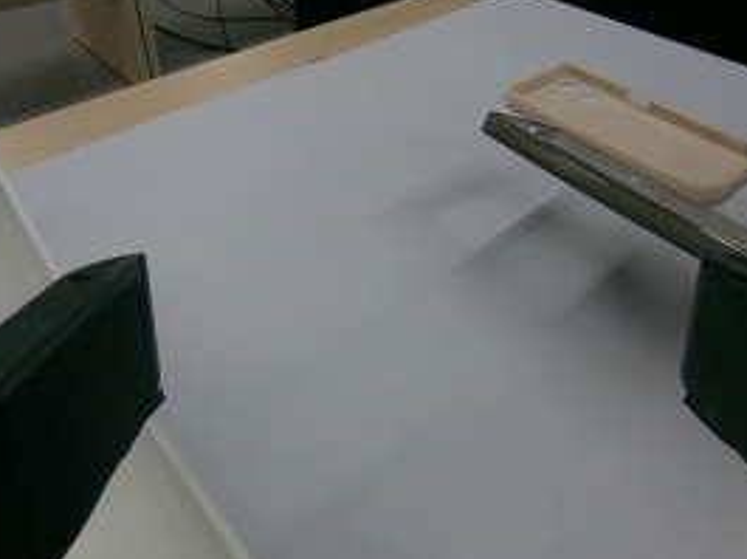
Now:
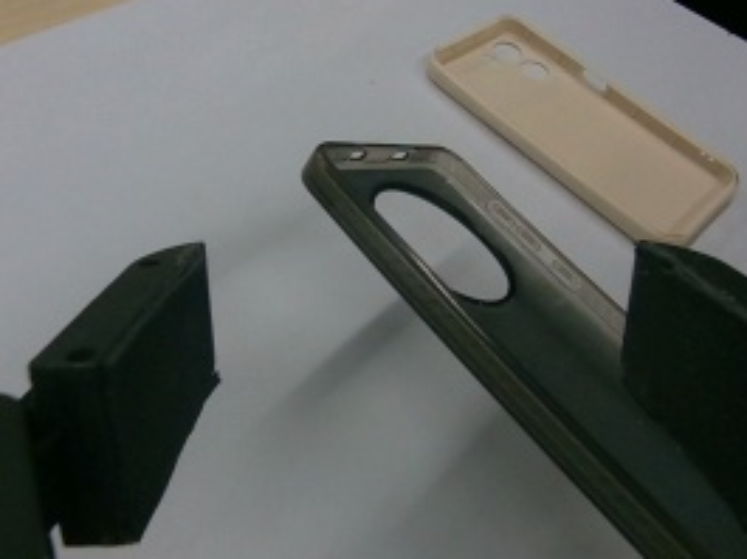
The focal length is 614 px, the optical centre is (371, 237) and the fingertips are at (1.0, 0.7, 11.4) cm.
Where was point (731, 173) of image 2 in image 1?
out of view
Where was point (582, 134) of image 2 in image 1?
[633, 134]
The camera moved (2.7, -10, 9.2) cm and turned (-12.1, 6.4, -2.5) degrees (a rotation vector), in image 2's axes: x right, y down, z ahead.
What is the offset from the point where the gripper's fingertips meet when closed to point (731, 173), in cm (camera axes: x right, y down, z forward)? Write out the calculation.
Match in image 1: out of view, so can't triangulate
Estimated depth ~ 31.4 cm
Right of the camera ~ 18.6 cm
Down from the camera ~ -3.3 cm
From the fingertips = (right, down, depth) - fingertips = (18.6, -3.3, 31.4) - (1.0, 0.7, 11.4) = (17.6, -4.0, 20.0) cm
Between the fingers? no
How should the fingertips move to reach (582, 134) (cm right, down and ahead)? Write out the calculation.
Match in image 1: (633, 134)
Lens distortion: small
With the camera's turn undone = (633, 134) rotated by (12.1, -6.4, 2.5) degrees = (575, 12)
Disparity in y = 12 - 134 = -122 px
Pixels from centre = 12 - 237 = -225 px
Depth = (focal length * move down - pixels from centre * move ahead) / disparity = (614 * (-10) - (-225) * 9.2) / (-122) = (-6140 - (-2070)) / (-122) = -4070 / (-122) = 33.4 cm
Right of the camera = (x - centre x) * depth / focal length = (582 - 371) * 33.4 / 614 = 11.5 cm
Down from the camera = (y - centre y) * depth / focal length = (134 - 237) * 33.4 / 614 = -5.6 cm
From the fingertips = (right, down, depth) - fingertips = (11.5, -5.6, 33.4) - (1.0, 0.7, 11.4) = (10.5, -6.3, 22.0) cm
Between the fingers? no
